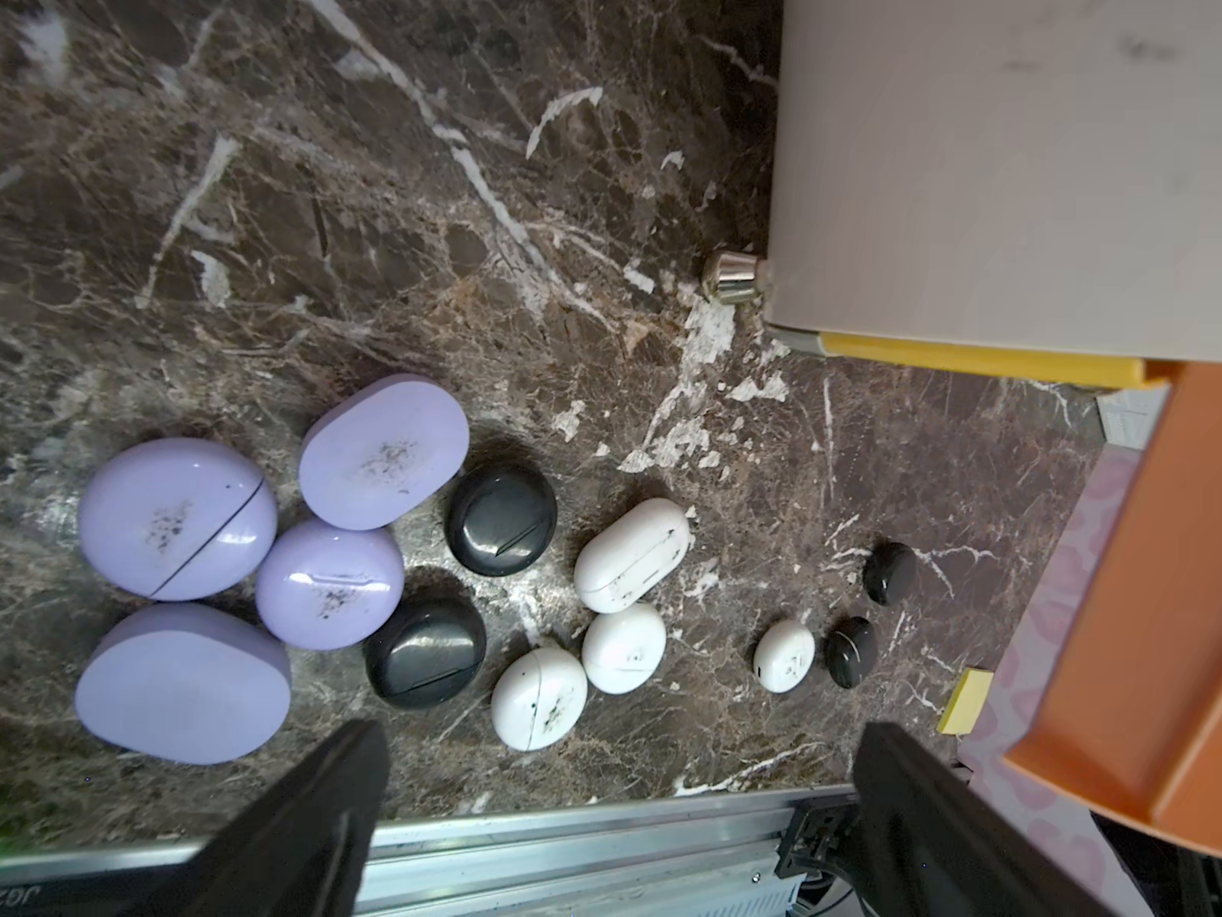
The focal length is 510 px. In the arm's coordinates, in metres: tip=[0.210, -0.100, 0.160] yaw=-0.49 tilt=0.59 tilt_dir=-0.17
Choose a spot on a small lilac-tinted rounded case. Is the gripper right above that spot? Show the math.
Small lilac-tinted rounded case: at (175, 517)
Spot straight below the gripper: (428, 496)
Offset right in the picture ≈ -0.077 m
Offset up in the picture ≈ 0.015 m (as if seen from straight overhead; perspective puts the point's pixel below the landing spot)
Picture right, in the arm's axes = (cos(yaw), sin(yaw)) = (cos(-0.49), sin(-0.49)) = (0.882, -0.471)
Picture up, in the arm's axes = (-sin(yaw), cos(yaw)) = (0.471, 0.882)
Move = offset right × picture right + offset up × picture up = -0.077 × (0.882, -0.471) + 0.015 × (0.471, 0.882) = (-0.061, 0.049) m
Goal = tip + move = (0.210, -0.100) + (-0.061, 0.049) = (0.149, -0.051) m
Distance to move = √((-0.061)² + 0.049²) = 0.078 m
Lined up (within 0.02 m)? 0.078 ≥ 0.02, so no
